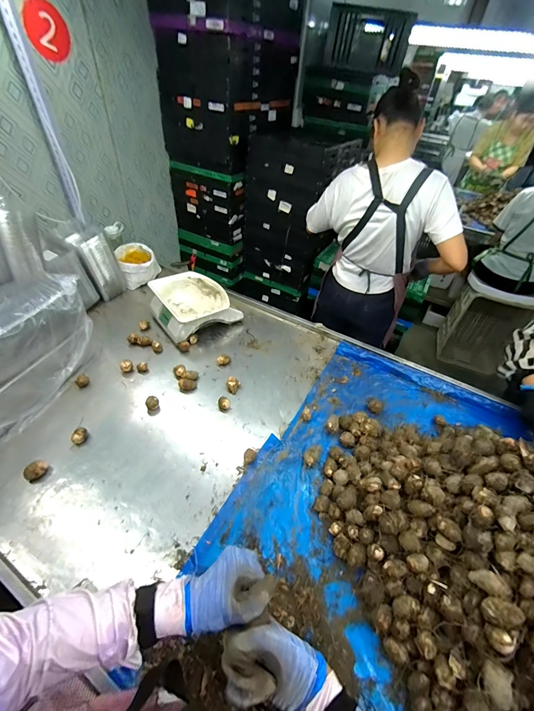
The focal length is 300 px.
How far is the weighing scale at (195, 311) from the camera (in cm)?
116.0
